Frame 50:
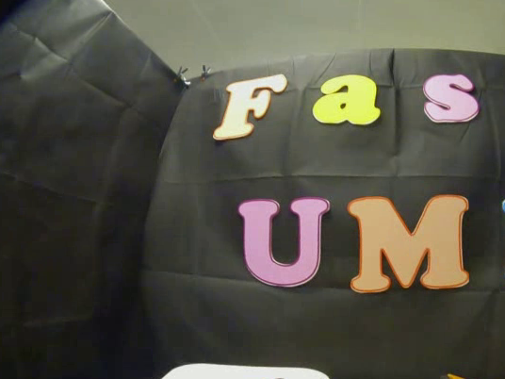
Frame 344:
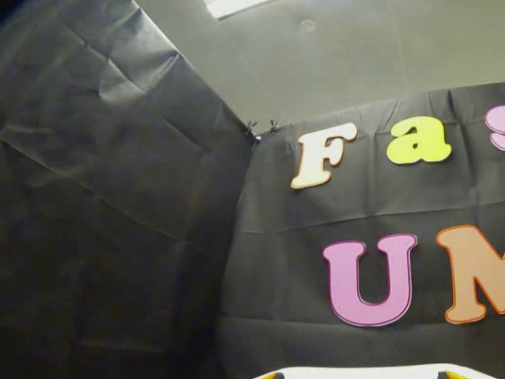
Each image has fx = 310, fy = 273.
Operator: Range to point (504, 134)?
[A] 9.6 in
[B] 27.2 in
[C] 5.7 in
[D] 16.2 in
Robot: B
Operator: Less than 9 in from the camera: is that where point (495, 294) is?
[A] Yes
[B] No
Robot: B
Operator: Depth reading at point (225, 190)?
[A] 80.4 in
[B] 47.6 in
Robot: B
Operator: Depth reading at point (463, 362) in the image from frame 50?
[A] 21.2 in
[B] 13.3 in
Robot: A
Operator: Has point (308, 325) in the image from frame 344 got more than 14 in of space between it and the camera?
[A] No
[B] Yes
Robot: B
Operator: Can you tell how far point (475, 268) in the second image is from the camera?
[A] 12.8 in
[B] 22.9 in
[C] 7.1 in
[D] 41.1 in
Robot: B
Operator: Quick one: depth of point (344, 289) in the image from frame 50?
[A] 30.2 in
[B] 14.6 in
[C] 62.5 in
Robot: A
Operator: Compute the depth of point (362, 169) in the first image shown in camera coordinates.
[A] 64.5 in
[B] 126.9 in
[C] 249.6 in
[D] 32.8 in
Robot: D
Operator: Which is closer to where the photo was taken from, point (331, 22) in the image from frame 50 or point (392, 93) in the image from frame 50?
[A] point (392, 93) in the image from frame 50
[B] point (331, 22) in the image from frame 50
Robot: A
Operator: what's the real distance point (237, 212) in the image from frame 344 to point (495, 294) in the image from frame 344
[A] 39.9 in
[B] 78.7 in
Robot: A
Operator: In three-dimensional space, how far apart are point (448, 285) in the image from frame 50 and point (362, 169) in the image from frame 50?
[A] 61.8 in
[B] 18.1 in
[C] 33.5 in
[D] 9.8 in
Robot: B
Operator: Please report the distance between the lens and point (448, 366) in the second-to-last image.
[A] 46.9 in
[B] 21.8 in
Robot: B
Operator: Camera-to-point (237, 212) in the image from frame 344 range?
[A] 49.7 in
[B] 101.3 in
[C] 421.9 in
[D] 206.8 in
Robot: A
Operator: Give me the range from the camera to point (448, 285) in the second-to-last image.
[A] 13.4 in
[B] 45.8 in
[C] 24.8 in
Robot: C
